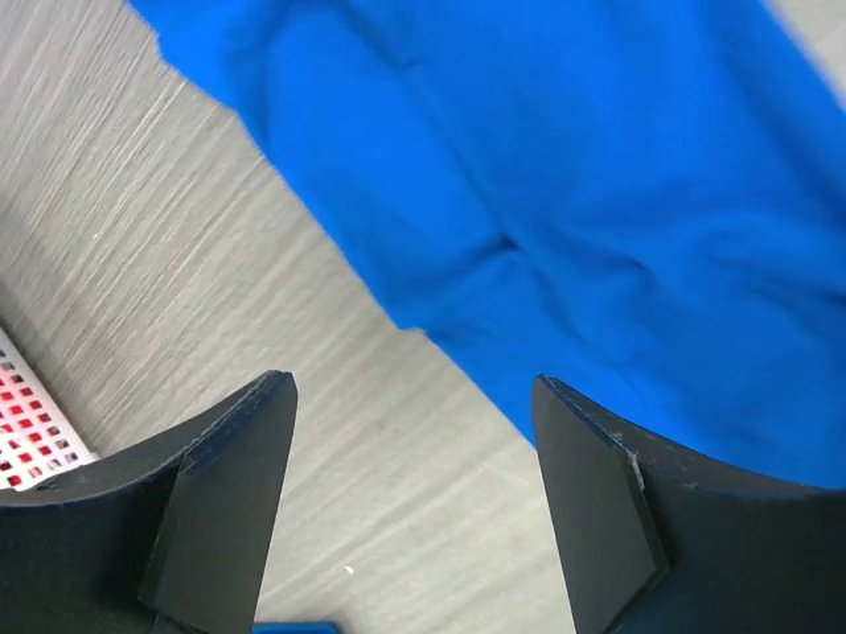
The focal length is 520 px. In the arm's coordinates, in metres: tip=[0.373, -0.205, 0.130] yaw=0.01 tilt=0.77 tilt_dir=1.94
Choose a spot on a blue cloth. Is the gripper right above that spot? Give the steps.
Blue cloth: pixel (586, 190)
Going straight down, the gripper lands at: (487, 322)
Offset right in the picture ≈ 0.043 m
Offset up in the picture ≈ 0.061 m
Picture right, in the arm's axes = (cos(yaw), sin(yaw)) = (cos(0.01), sin(0.01)) = (1.000, 0.010)
Picture up, in the arm's axes = (-sin(yaw), cos(yaw)) = (-0.010, 1.000)
Move = offset right × picture right + offset up × picture up = 0.043 × (1.000, 0.010) + 0.061 × (-0.010, 1.000) = (0.042, 0.061) m
Goal = tip + move = (0.373, -0.205) + (0.042, 0.061) = (0.415, -0.144) m
Length of the move = √(0.042² + 0.061²) = 0.074 m
Lined up (within 0.02 m)? 0.074 ≥ 0.02, so no
